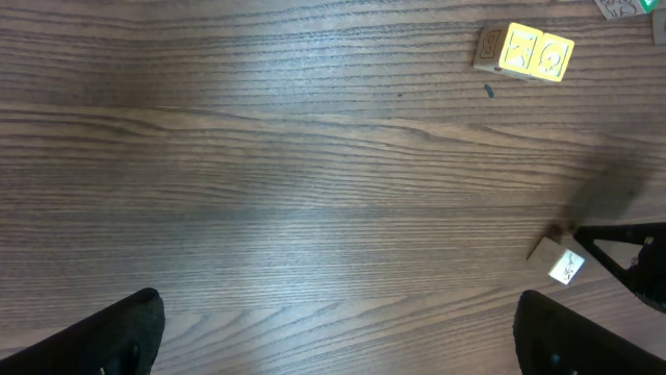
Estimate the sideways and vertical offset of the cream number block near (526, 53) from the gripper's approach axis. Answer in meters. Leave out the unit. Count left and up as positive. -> (-0.14, 0.05)
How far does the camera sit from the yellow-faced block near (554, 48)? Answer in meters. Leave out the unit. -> 0.24
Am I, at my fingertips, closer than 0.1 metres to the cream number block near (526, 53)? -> nope
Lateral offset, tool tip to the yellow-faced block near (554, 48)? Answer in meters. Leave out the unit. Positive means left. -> -0.16
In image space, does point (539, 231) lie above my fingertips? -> yep
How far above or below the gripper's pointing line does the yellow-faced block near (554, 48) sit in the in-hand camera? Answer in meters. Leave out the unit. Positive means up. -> 0.06
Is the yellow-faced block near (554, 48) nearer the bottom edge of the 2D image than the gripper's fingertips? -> nope
